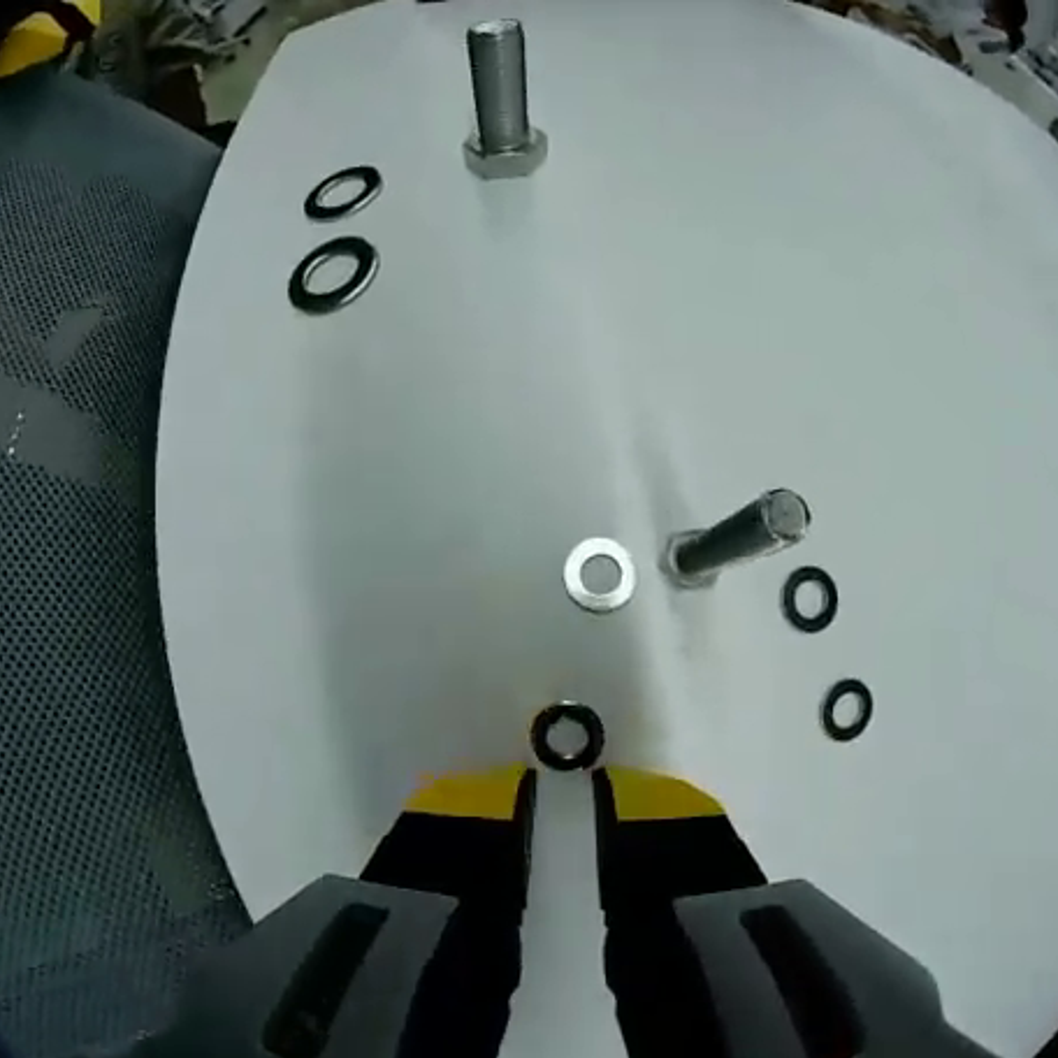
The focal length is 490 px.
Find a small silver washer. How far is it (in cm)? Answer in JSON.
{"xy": [597, 546], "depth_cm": 13.3}
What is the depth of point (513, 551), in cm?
13.4
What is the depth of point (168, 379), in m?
0.14
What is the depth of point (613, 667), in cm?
12.9
